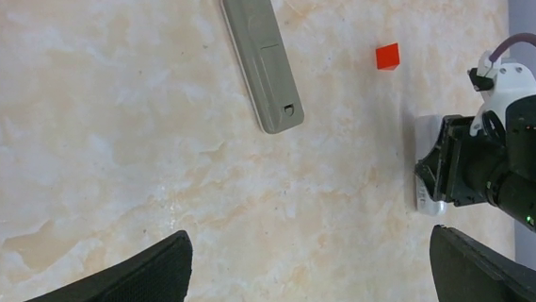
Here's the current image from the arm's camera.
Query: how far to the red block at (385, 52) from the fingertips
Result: 16 in
